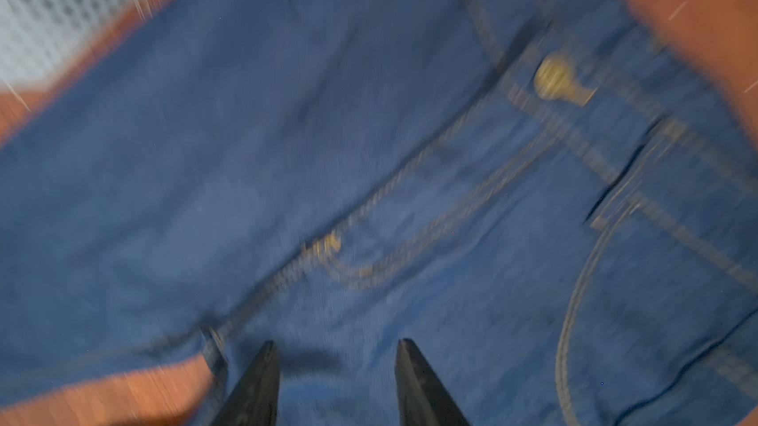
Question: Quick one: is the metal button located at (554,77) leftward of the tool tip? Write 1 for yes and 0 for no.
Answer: 0

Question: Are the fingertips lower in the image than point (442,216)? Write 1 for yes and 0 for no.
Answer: 1

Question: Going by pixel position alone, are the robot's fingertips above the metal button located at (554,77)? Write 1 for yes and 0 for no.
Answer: 0

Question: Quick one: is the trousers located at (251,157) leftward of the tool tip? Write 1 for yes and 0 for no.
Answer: 1

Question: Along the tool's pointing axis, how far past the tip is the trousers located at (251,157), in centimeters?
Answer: 14.2 cm

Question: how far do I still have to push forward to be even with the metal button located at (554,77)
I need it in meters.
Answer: 0.121 m

